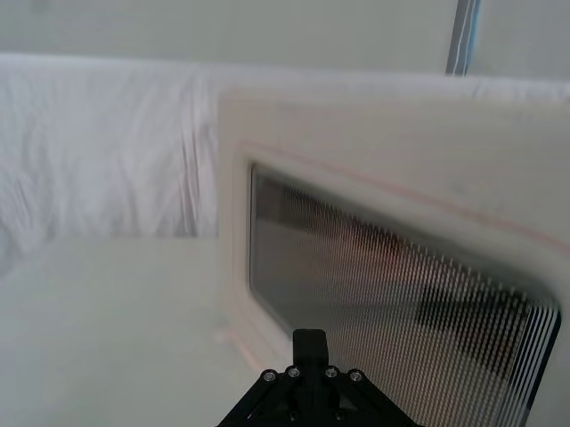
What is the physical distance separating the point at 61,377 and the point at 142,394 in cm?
8.3

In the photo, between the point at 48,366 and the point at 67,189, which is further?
the point at 67,189

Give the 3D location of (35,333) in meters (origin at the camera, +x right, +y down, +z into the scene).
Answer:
(-0.275, 0.130, 0.380)

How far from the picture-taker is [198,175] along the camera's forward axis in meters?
0.677

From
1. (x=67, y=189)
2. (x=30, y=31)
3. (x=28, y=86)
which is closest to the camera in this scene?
(x=28, y=86)

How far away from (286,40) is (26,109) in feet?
1.865

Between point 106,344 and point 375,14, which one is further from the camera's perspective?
point 375,14

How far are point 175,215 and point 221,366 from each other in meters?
0.417

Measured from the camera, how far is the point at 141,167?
66.2cm

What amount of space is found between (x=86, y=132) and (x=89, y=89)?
0.076 meters

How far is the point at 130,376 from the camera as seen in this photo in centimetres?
33.0

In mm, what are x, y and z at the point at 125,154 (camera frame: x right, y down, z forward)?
(-301, -112, 651)

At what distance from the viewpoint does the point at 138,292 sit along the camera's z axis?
463 millimetres

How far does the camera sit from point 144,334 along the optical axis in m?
0.387

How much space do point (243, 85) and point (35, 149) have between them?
0.395 meters

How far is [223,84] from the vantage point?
62.5cm

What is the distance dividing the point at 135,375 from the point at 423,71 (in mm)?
913

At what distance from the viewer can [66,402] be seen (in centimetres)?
30.1

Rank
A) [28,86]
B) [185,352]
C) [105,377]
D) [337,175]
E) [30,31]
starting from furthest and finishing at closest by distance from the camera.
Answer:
1. [30,31]
2. [28,86]
3. [185,352]
4. [105,377]
5. [337,175]

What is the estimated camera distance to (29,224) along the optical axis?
673 mm

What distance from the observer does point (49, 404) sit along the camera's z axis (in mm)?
299

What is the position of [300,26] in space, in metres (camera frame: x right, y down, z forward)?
(0.032, -0.455, 0.846)

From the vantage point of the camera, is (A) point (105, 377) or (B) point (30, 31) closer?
(A) point (105, 377)
